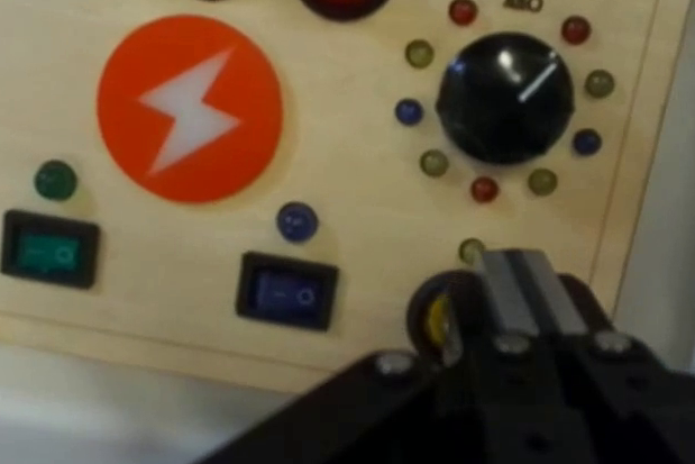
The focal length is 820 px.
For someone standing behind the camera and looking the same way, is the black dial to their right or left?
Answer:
right
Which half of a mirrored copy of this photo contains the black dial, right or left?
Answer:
left
